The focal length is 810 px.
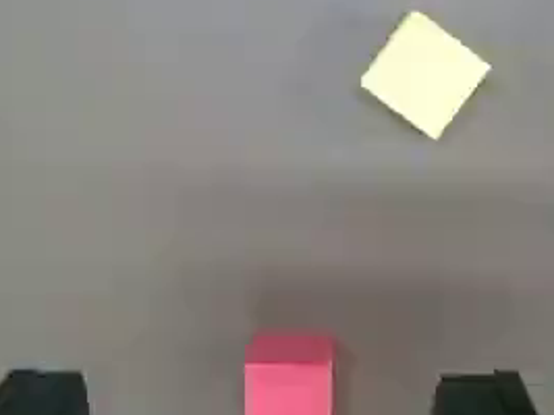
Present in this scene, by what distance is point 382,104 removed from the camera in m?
0.57

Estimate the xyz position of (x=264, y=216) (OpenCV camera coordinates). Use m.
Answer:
(-0.009, 0.006, 0.595)

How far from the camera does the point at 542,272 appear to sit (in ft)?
1.92

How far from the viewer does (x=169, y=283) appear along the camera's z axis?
0.61 m

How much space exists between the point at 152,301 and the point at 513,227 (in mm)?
273

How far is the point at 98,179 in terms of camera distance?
60.2 centimetres

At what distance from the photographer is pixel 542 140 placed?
1.846 ft

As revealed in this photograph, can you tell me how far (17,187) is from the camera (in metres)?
0.61

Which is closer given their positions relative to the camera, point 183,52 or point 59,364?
point 183,52

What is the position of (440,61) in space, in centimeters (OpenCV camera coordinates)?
(10.5, -9.3, 50.2)

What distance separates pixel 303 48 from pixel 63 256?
9.41 inches

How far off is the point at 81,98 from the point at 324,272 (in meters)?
0.22

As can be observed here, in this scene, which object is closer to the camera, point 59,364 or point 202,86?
point 202,86

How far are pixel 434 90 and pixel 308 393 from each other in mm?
222

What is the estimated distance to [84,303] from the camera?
0.62 metres

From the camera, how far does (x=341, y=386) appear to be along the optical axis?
61.8 cm

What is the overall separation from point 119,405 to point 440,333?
25.2 cm

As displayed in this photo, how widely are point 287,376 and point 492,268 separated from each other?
0.17 meters

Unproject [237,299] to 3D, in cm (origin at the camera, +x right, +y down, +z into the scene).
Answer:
(-2.9, 6.8, 61.1)

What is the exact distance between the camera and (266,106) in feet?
1.89
